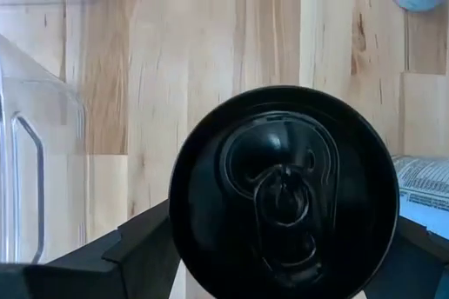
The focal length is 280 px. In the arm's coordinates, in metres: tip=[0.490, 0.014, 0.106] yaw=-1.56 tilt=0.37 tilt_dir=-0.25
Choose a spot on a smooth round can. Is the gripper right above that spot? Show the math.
Smooth round can: at (284, 199)
Spot straight below the gripper: (267, 208)
Gap right in the picture ≈ 0.001 m
Gap up in the picture ≈ 0.006 m
Picture right, in the arm's axes = (cos(yaw), sin(yaw)) = (cos(-1.56), sin(-1.56)) = (0.011, -1.000)
Picture up, in the arm's axes = (-sin(yaw), cos(yaw)) = (1.000, 0.011)
Move = gap right × picture right + gap up × picture up = 0.001 × (0.011, -1.000) + 0.006 × (1.000, 0.011) = (0.006, -0.001) m
Goal = tip + move = (0.490, 0.014) + (0.006, -0.001) = (0.496, 0.013) m
Length of the move = √(0.006² + (-0.001)²) = 0.006 m
Lined up (within 0.02 m)? 0.006 < 0.02, so yes
